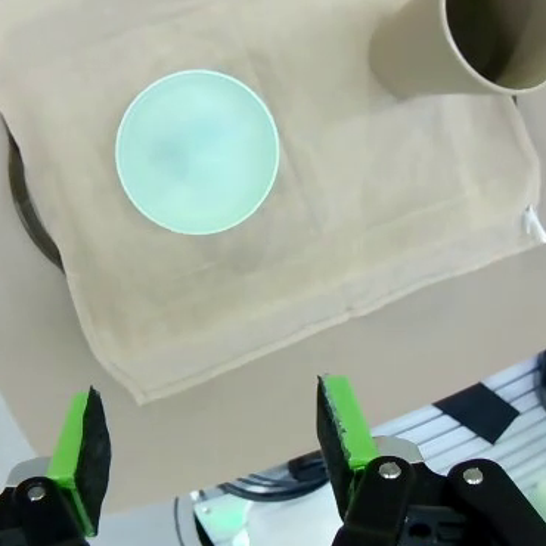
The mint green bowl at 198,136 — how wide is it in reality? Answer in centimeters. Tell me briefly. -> Probably around 11.6 cm.
